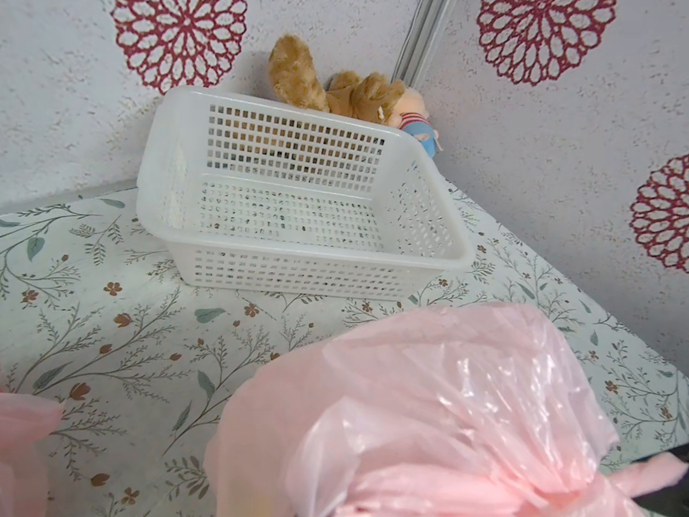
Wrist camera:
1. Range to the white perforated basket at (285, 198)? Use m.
0.556 m
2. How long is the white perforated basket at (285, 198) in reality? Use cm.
35.3 cm
